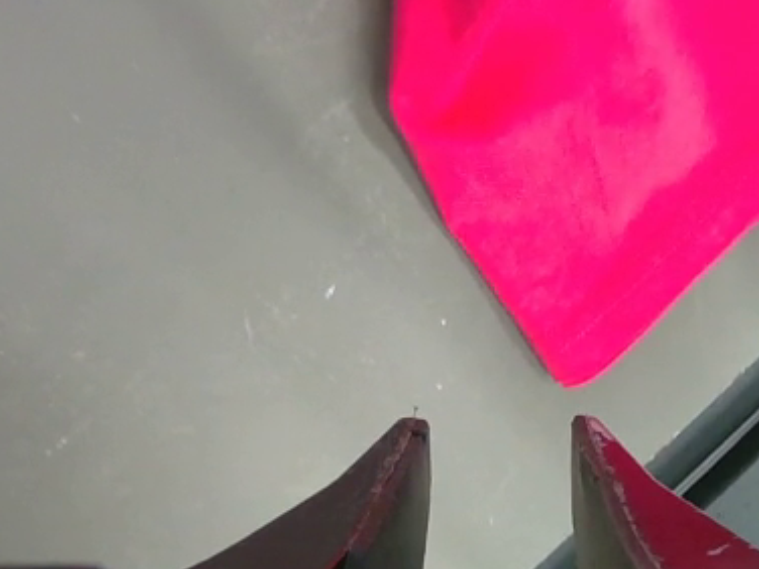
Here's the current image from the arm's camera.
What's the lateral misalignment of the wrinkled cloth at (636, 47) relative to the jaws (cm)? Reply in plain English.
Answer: The left/right displacement of the wrinkled cloth at (636, 47) relative to the tool tip is 4 cm right.
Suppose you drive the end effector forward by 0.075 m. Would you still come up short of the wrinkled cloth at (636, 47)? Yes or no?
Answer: yes
